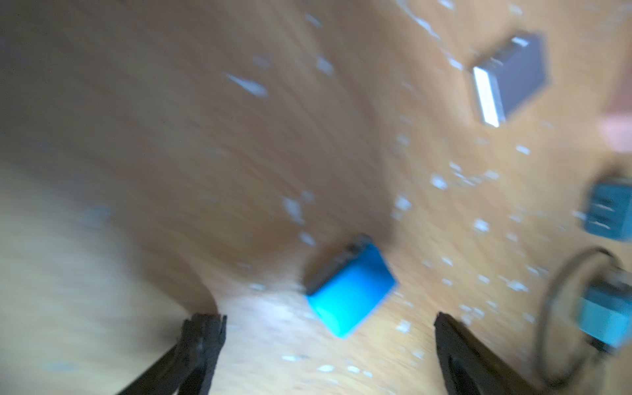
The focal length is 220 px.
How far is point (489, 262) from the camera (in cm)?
15.4
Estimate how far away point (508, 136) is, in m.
0.13
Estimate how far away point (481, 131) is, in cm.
12.6
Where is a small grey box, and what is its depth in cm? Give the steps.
Location: (510, 77)
Edge pixels: (494, 55), (528, 99)
Span in the image = √((528 - 494)² + (99 - 55)²) = 56 px
Physical span ≈ 2.8 cm
Depth = focal length × physical span / span in the image = 220 × 2.8 / 56 = 11.0 cm
